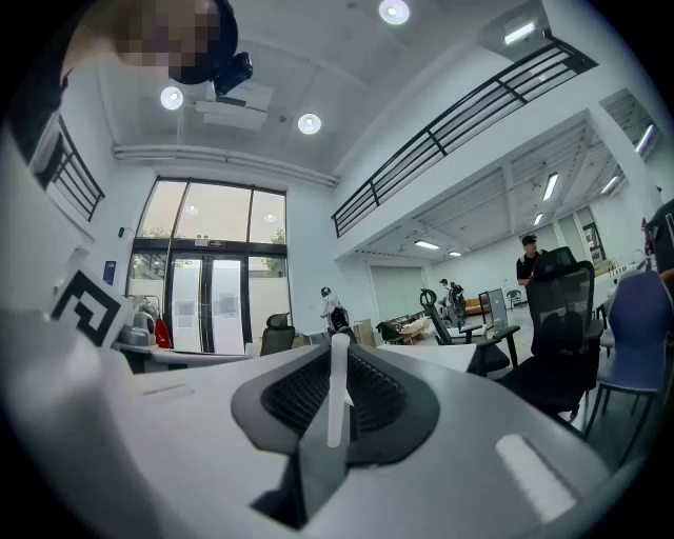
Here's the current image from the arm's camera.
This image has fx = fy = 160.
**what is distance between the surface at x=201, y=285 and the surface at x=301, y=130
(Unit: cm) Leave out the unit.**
394.6

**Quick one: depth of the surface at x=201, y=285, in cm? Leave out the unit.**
262.0

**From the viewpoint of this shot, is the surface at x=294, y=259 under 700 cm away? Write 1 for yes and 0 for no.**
1

